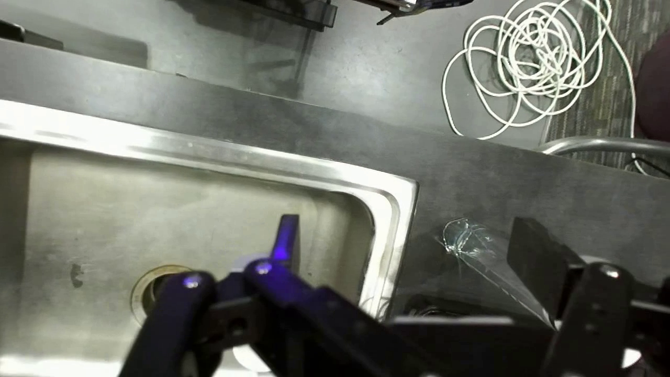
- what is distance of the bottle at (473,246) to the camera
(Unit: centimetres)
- 42 cm
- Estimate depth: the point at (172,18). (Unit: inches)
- 46 in
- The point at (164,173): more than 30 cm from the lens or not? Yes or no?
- yes
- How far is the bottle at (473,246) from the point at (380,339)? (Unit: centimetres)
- 37 cm
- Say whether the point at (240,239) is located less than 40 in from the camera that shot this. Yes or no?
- yes
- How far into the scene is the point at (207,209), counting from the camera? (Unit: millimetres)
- 547 mm
